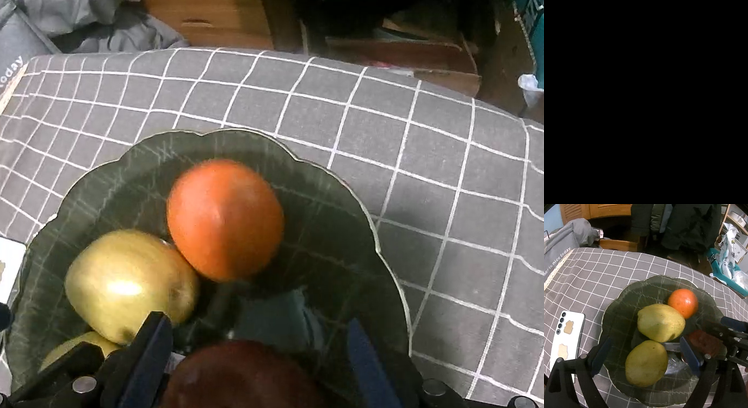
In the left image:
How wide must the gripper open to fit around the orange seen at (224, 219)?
Probably around 6 cm.
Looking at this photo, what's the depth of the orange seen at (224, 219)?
Estimated at 15 cm.
